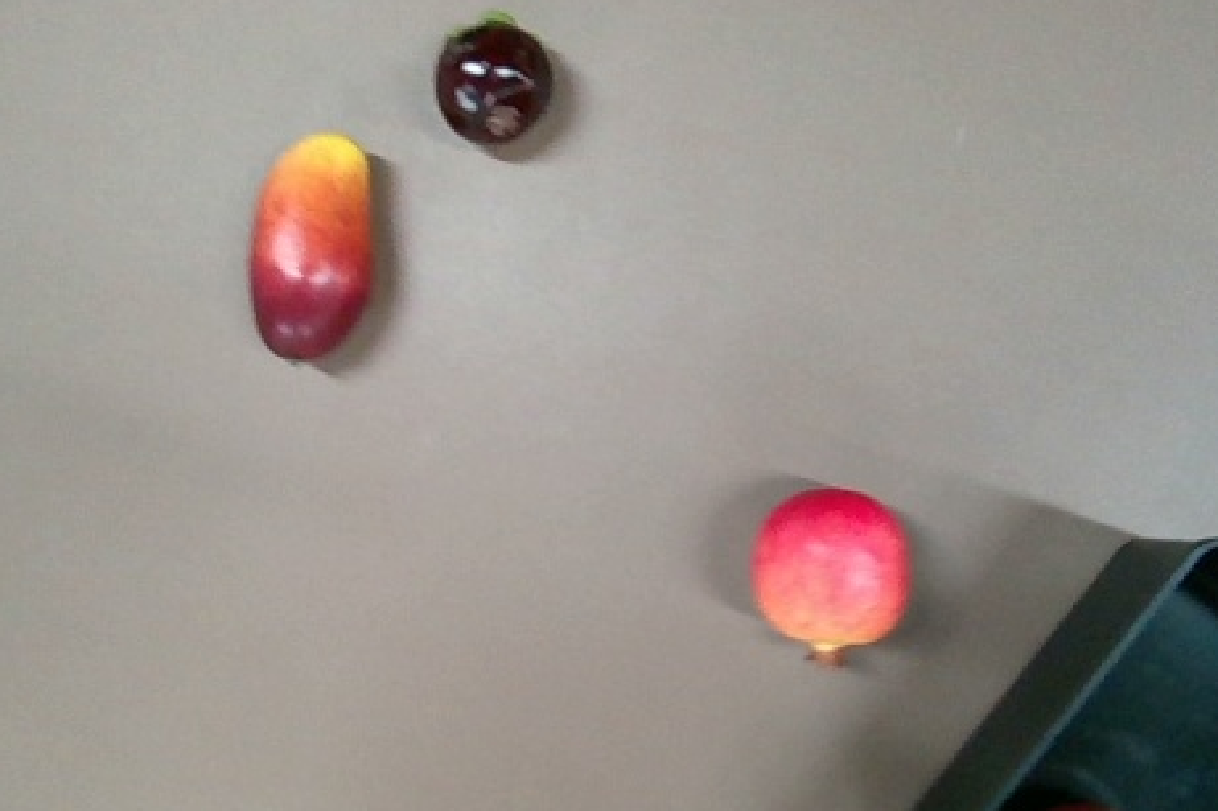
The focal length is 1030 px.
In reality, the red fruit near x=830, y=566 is 7.1 cm wide.
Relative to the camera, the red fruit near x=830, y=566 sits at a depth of 46.8 cm.
